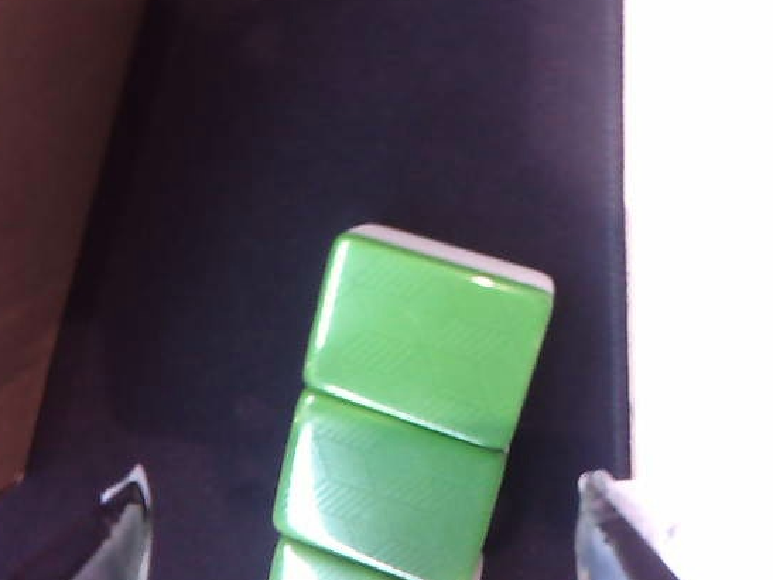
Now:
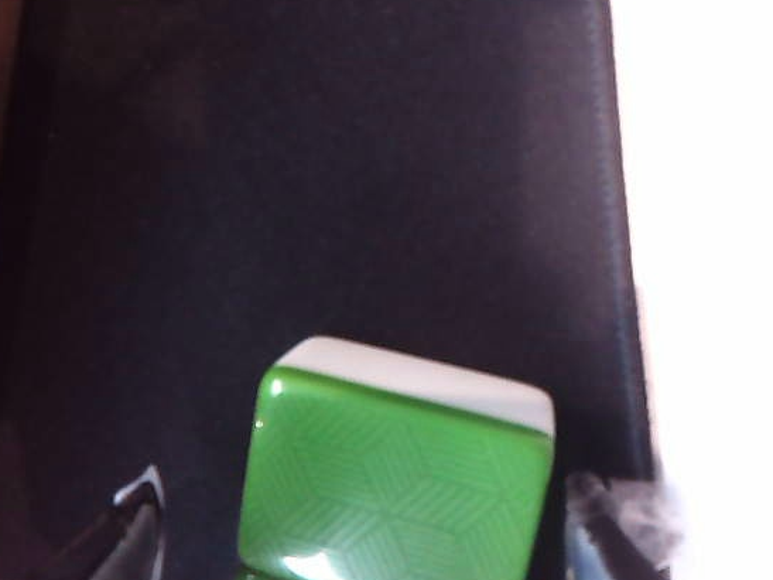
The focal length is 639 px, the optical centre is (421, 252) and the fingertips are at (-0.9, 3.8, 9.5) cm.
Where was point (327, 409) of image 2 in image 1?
[382, 266]
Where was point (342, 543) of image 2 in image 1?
[386, 369]
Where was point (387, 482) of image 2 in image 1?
[424, 321]
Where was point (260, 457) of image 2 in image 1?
[329, 299]
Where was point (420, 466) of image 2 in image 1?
[449, 310]
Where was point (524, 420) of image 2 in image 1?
[531, 282]
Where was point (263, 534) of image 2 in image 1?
[325, 359]
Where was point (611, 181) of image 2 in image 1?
[612, 113]
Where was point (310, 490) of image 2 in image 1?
[364, 326]
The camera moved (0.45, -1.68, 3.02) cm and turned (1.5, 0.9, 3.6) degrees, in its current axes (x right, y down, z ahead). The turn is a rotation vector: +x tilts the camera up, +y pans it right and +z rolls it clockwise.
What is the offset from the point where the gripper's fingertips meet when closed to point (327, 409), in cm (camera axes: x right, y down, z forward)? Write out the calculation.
In image 1: (382, 266)
Lens distortion: small
Corrected for the turn = (382, 266) rotated by (-1.5, -0.9, -3.6) degrees = (373, 286)
Parallax in y = 286 − 409 = -123 px
Pixels from centre = 286 − 252 = 34 px
Depth = (focal length × move down − pixels from centre × move ahead) / parallax = (639 × (-1.68) − 34 × 3.02) / (-123) = (-1073.52 − 102.68) / (-123) = -1176.2 / (-123) = 9.6 cm
Right of the camera = (x − centre x) × depth / focal length = (327 − 421) × 9.6 / 639 = -1.4 cm
Down from the camera = (y − centre y) × depth / focal length = (409 − 252) × 9.6 / 639 = 2.4 cm
From the fingertips = (right, down, depth) − fingertips = (-1.4, 2.4, 9.6) − (-0.9, 3.8, 9.5) = (-0.5, -1.4, 0.1) cm
Would closing now pinch that exact spot? maybe
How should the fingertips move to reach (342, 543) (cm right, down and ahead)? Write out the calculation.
In image 1: (386, 369)
Lens distortion: small
Corrected for the turn = (386, 369) rotated by (-1.5, -0.9, -3.6) degrees = (384, 389)
Parallax in y = 389 − 543 = -154 px
Pixels from centre = 389 − 252 = 137 px
Depth = (focal length × move down − pixels from centre × move ahead) / parallax = (639 × (-1.68) − 137 × 3.02) / (-154) = (-1073.52 − 413.74) / (-154) = -1487.26 / (-154) = 9.7 cm
Right of the camera = (x − centre x) × depth / focal length = (342 − 421) × 9.7 / 639 = -1.2 cm
Down from the camera = (y − centre y) × depth / focal length = (543 − 252) × 9.7 / 639 = 4.4 cm
From the fingertips = (right, down, depth) − fingertips = (-1.2, 4.4, 9.7) − (-0.9, 3.8, 9.5) = (-0.3, 0.6, 0.2) cm
Would closing now pinch that exact spot? yes
